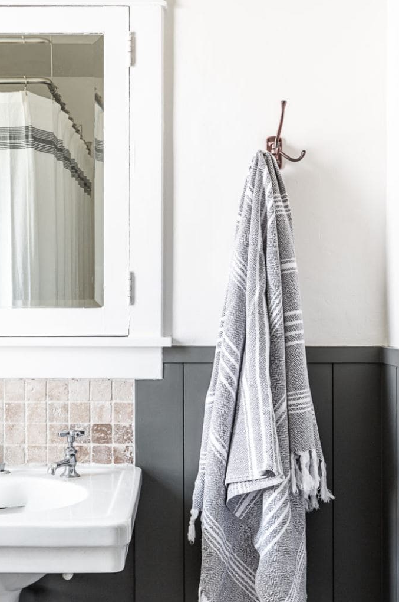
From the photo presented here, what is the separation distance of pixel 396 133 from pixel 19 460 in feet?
3.68

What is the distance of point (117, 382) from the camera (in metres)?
1.61

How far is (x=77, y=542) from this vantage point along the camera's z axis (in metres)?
1.23

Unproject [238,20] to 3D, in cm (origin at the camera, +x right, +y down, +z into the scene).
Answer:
(9, -65, 162)

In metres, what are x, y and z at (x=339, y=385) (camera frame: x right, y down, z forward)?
(0.32, 0.19, 1.63)

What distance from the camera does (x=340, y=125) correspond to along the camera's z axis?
1.62 meters

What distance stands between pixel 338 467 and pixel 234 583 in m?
0.35

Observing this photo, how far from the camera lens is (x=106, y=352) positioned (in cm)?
160

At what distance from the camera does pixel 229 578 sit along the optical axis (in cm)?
150

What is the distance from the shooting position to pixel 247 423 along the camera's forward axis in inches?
56.0

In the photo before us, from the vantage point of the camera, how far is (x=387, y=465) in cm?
159

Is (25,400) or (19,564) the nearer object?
(19,564)

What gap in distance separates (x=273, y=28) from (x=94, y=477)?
110 centimetres

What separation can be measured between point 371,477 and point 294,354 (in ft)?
1.27

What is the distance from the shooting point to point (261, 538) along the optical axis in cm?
143

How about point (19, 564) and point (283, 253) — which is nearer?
point (19, 564)

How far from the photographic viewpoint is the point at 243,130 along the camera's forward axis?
63.7 inches

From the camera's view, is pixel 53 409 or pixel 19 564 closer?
pixel 19 564

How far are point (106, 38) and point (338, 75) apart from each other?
54cm

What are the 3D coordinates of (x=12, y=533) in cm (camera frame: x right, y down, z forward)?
(-33, 41, 122)

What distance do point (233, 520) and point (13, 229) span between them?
0.81 meters
